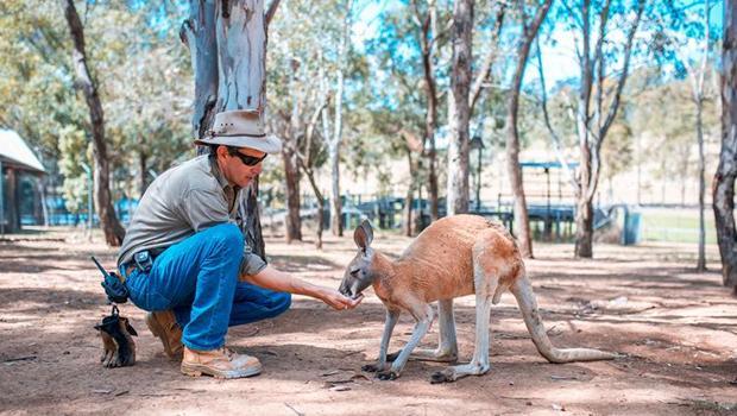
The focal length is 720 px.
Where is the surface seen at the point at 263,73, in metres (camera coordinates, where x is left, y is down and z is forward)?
(0.81, -1.04, 5.50)

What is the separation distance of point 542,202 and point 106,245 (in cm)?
3535

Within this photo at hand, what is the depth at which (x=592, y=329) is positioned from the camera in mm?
5297

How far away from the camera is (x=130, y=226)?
3799 millimetres

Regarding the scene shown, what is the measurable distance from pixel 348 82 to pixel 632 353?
19.9 metres

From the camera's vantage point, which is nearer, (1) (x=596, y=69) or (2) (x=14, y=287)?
(2) (x=14, y=287)

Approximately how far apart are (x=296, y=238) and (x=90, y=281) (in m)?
9.73

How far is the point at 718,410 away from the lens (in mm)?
3172

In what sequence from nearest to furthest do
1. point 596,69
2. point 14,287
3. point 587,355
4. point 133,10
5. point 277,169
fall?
point 587,355 < point 14,287 < point 596,69 < point 133,10 < point 277,169

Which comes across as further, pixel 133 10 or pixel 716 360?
pixel 133 10

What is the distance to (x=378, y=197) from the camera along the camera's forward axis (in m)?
31.4

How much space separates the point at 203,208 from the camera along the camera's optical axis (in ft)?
11.6

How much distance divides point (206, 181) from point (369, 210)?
27.2 meters

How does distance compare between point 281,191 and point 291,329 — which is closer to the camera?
point 291,329

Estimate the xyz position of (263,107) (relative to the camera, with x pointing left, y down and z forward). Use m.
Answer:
(0.82, -0.78, 5.57)

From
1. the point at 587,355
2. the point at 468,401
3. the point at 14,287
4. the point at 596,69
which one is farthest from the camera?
the point at 596,69

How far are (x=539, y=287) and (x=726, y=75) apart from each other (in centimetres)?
336

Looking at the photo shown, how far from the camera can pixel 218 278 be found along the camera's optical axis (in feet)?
11.5

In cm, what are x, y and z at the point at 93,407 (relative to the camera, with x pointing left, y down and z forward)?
(121, 87, 314)

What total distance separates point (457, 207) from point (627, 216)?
16099 mm

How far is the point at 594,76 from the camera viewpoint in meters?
16.9

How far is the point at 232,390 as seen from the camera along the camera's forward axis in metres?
3.40

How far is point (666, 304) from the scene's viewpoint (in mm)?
7363
